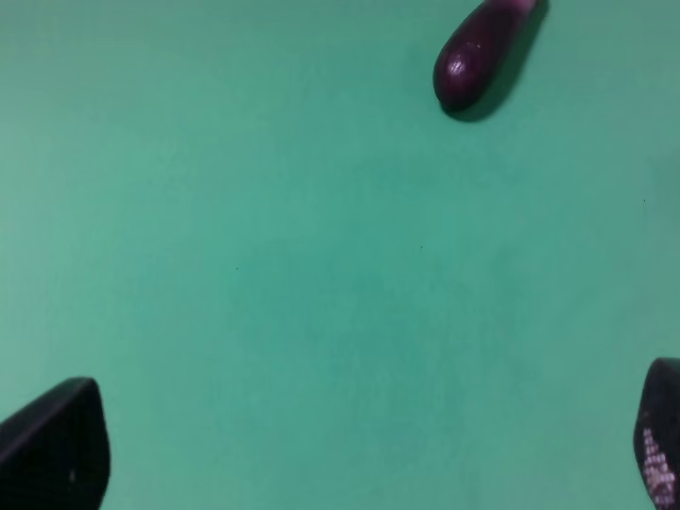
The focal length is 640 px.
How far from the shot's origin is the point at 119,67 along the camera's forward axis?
44.5 centimetres

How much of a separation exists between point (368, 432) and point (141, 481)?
114mm

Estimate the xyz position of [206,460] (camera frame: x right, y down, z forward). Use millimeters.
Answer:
(-69, 100, 325)

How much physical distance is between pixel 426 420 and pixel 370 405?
3.0 cm

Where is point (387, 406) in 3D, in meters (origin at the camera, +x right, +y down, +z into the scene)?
(0.022, 0.078, 0.343)

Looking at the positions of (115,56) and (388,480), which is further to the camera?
(115,56)

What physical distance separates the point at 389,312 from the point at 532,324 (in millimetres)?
81

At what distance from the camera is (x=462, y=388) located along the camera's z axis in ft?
1.143

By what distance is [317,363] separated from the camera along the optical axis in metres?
0.355

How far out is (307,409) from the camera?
341 mm

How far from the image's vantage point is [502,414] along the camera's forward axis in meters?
0.341

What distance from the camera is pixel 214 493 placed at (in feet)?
1.033

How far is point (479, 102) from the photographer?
433 millimetres

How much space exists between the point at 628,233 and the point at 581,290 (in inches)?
1.96

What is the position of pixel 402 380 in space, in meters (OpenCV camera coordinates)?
(0.031, 0.066, 0.350)

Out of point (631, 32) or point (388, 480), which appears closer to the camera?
point (388, 480)

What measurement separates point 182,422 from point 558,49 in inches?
13.72

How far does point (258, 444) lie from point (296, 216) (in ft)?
0.455

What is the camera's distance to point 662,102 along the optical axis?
43.2cm

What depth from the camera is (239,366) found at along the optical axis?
355 millimetres
